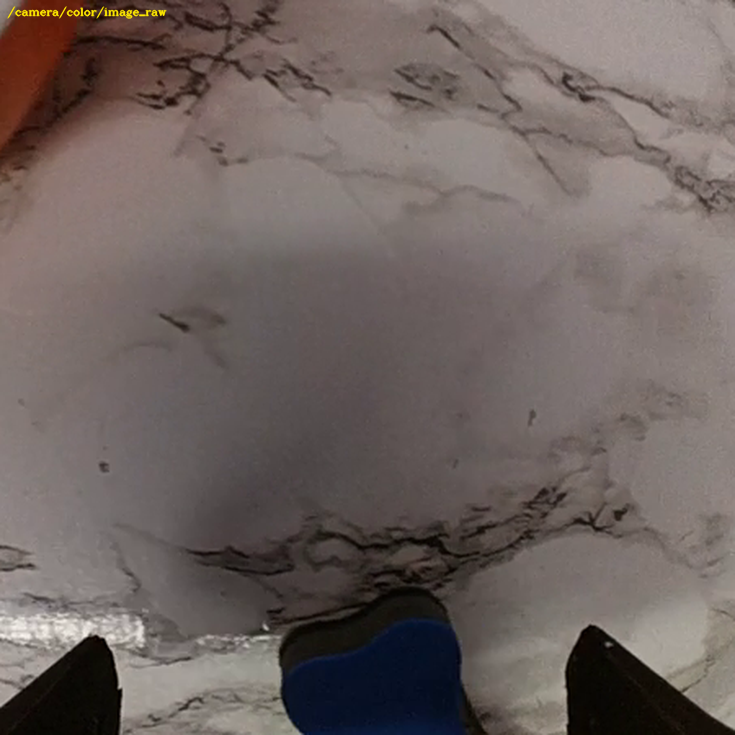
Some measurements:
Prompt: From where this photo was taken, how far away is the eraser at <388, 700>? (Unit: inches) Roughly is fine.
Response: 4in

